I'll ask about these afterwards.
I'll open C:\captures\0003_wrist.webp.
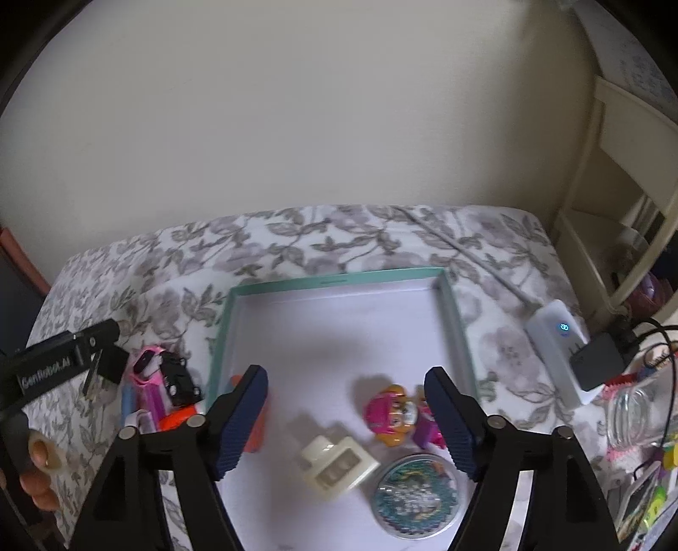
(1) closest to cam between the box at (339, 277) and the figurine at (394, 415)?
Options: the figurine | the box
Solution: the figurine
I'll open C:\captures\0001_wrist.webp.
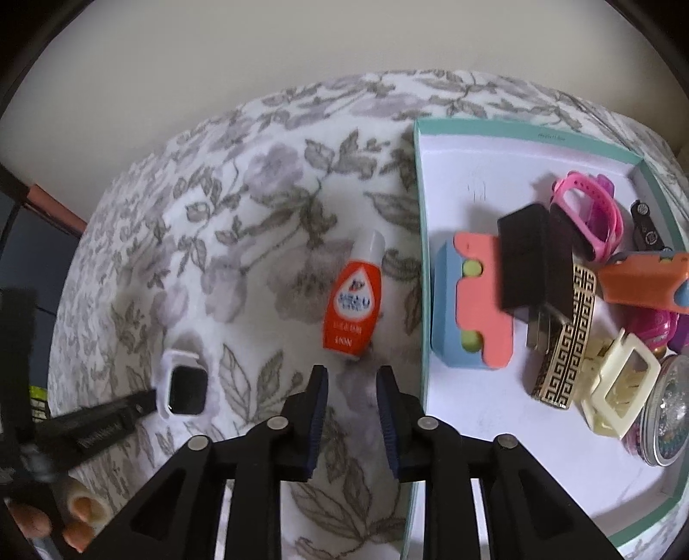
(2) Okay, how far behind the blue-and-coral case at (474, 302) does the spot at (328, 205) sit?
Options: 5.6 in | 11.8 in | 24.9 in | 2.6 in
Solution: 2.6 in
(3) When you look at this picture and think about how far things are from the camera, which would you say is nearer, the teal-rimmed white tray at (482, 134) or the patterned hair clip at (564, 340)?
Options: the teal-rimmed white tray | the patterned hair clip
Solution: the patterned hair clip
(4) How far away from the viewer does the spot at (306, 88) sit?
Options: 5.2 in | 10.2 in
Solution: 10.2 in
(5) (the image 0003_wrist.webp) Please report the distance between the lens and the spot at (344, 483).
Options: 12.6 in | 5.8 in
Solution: 5.8 in
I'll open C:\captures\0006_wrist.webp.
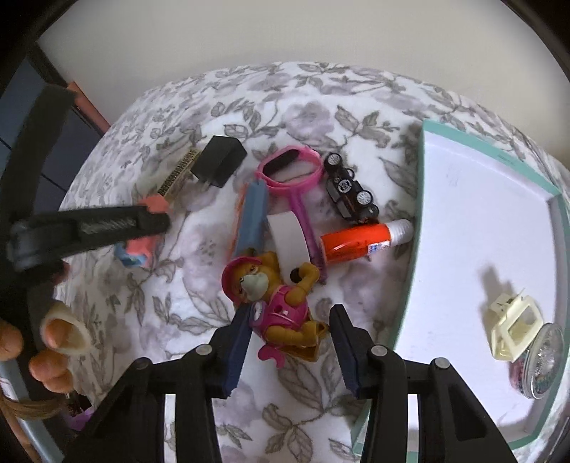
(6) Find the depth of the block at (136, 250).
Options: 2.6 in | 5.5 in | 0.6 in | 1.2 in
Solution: 5.5 in
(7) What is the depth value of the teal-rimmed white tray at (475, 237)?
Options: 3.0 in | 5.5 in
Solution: 5.5 in
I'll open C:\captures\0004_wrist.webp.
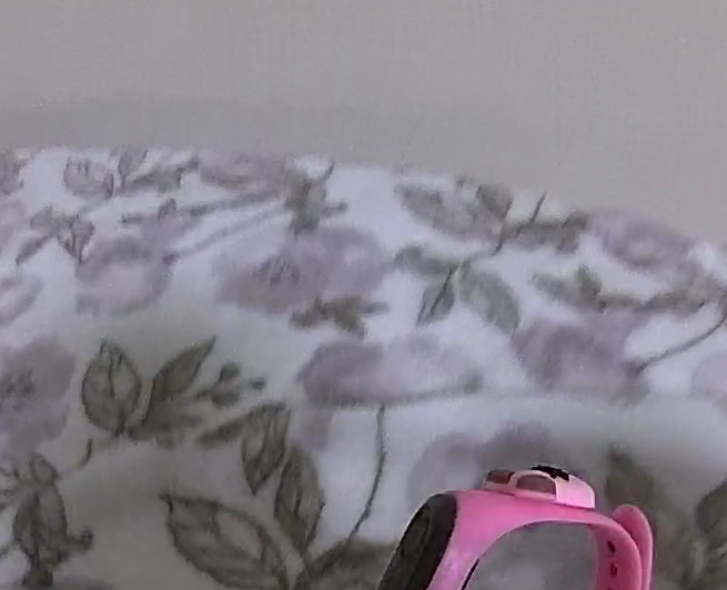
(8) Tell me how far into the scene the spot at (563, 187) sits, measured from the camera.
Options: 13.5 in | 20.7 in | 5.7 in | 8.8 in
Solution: 13.5 in
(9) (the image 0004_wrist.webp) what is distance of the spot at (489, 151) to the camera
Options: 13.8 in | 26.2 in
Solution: 13.8 in
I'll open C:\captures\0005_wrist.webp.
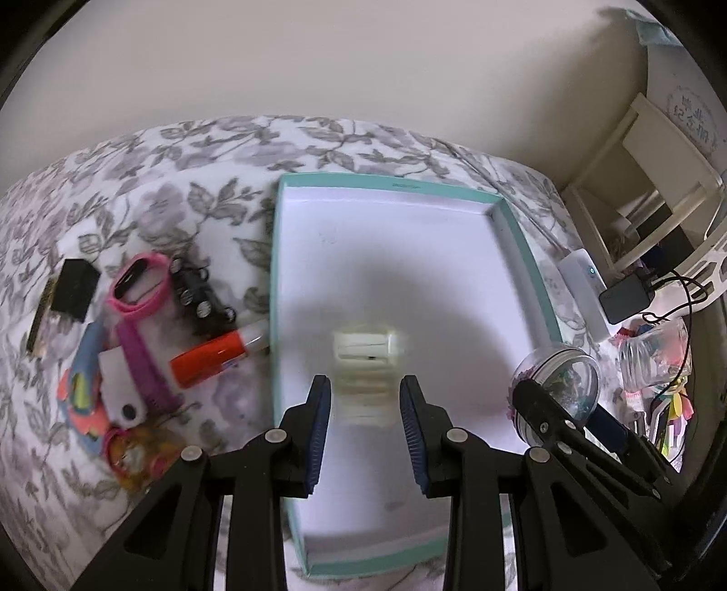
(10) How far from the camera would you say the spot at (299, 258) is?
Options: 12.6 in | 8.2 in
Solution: 8.2 in
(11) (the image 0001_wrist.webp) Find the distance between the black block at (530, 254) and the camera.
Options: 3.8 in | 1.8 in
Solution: 3.8 in
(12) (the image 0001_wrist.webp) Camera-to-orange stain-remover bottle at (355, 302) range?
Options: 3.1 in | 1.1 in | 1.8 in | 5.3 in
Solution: 5.3 in
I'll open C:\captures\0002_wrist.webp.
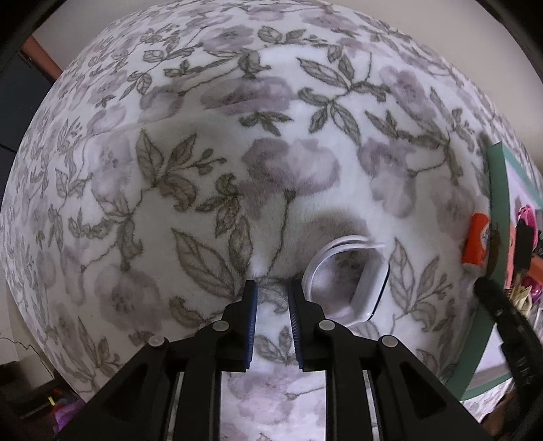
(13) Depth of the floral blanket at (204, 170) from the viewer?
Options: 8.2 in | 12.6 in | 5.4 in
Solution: 5.4 in
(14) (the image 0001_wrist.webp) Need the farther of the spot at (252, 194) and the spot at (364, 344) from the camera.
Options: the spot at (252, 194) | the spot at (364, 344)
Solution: the spot at (252, 194)
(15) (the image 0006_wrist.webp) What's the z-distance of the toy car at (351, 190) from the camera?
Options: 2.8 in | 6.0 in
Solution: 6.0 in
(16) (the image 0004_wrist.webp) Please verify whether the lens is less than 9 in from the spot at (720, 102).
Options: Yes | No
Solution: No
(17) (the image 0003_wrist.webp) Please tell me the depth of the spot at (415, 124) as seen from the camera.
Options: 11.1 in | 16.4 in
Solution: 11.1 in
